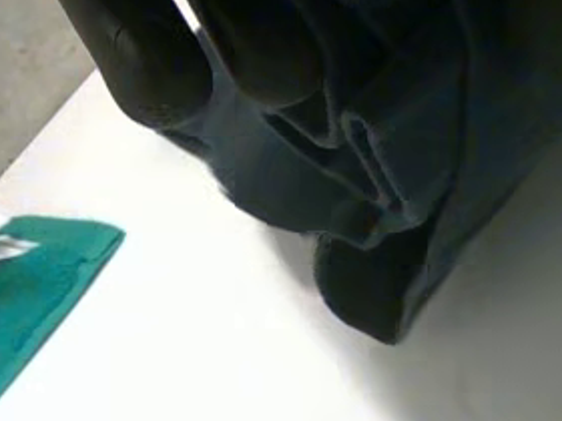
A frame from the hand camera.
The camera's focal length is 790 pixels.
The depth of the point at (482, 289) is 19.1 cm.
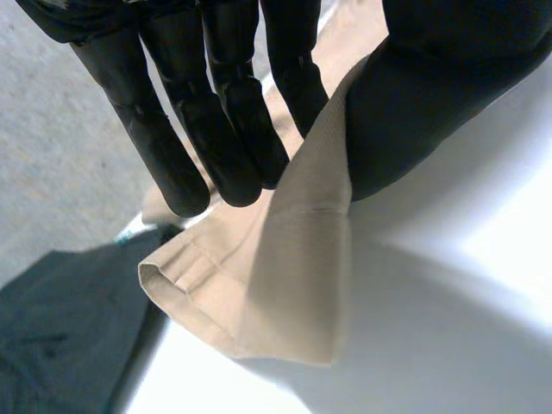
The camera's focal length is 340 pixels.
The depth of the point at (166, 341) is 26.6 cm.
